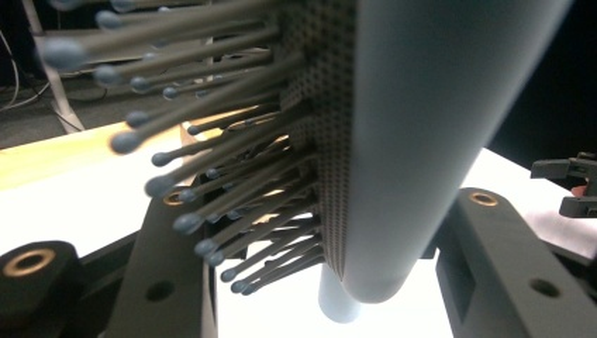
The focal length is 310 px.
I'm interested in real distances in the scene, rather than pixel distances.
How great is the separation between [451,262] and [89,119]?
69.16 inches

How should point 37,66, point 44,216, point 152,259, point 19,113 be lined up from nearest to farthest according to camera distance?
point 152,259
point 44,216
point 37,66
point 19,113

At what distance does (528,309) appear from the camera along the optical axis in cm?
5.0

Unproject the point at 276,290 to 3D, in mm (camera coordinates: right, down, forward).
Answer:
(-18, 108, 270)

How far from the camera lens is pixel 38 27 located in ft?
3.98

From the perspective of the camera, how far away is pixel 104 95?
164.9cm

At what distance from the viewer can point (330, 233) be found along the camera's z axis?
0.246ft

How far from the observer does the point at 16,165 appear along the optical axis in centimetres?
34.4

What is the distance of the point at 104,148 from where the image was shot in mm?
391

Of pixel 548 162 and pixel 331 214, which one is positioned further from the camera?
pixel 548 162

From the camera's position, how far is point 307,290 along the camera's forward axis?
0.28m

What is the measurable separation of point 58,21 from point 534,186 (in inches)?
68.45

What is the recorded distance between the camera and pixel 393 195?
55mm

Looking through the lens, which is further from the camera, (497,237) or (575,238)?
(575,238)

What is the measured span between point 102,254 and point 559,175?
1.605ft

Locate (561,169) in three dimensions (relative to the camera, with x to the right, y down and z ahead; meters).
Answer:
(0.331, 0.001, 0.379)

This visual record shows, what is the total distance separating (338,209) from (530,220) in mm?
467
